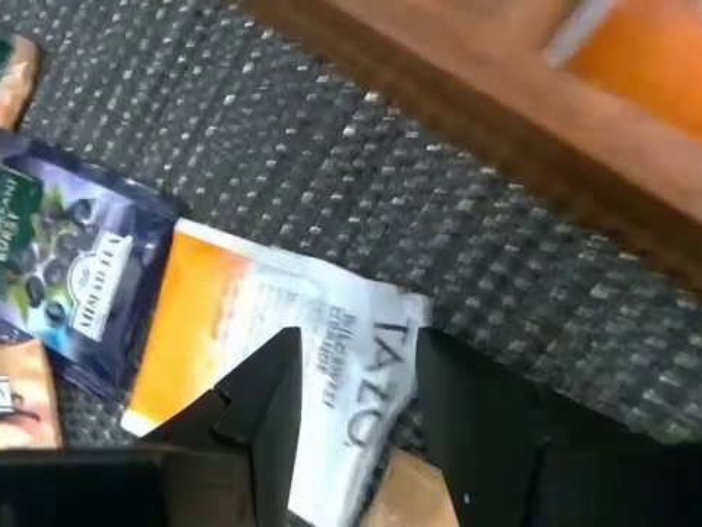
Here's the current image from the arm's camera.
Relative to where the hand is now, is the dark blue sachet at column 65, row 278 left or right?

Left

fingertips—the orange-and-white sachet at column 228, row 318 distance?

4.3 cm

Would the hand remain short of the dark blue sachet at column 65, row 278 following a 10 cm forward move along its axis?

No

